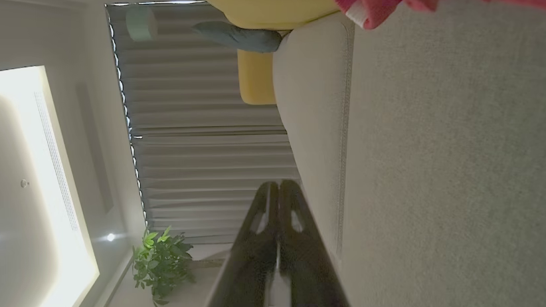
In this image, is the point at 470,252 over 100 millimetres away from the camera? Yes or no? Yes.
Tell me the distance from the viewpoint to the point at 332,220. About 726 millimetres.
How much distance separates the camera from the point at 383,36? About 282 millimetres.
Let me know the depth of the point at 36,70. About 2687 millimetres.
Could you check which is nearer to the camera, the point at 338,193 or the point at 212,27? The point at 338,193.
